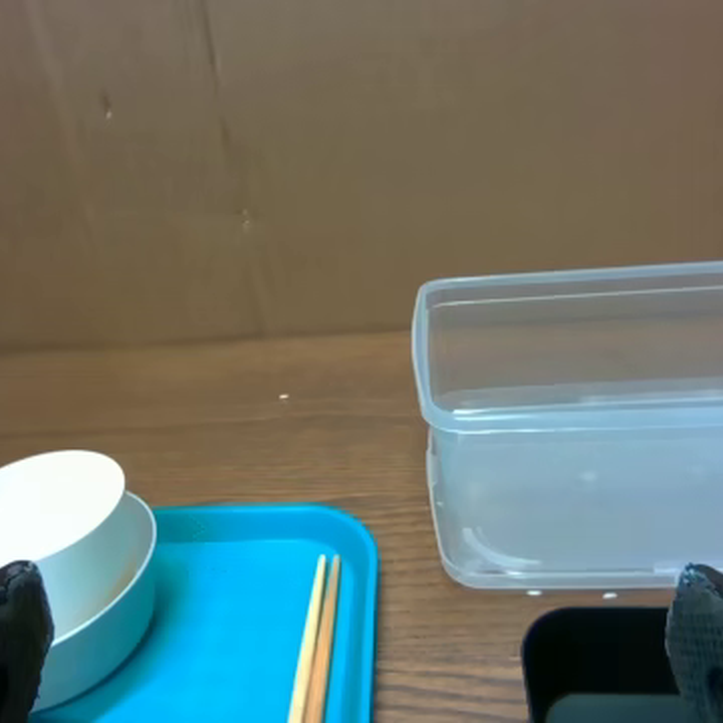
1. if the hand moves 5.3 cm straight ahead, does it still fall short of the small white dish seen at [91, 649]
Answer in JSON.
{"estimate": true}
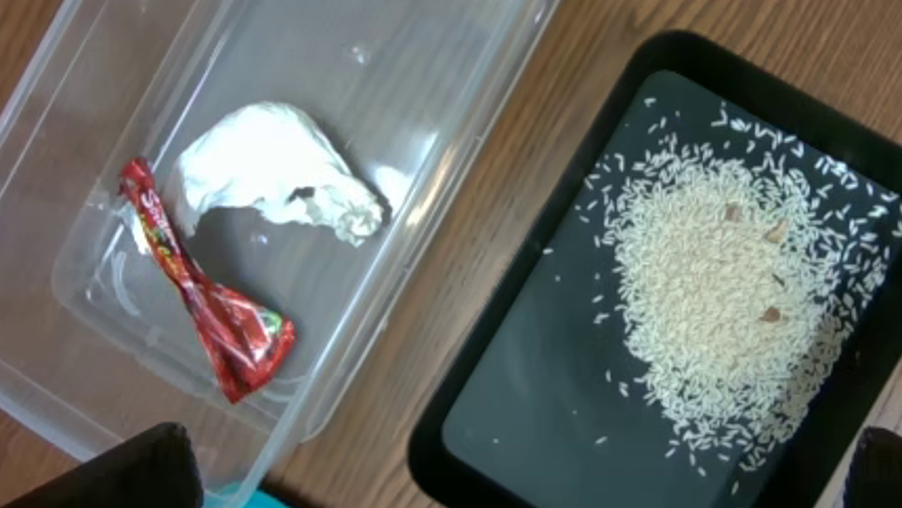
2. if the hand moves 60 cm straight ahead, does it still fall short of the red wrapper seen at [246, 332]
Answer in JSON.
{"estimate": false}
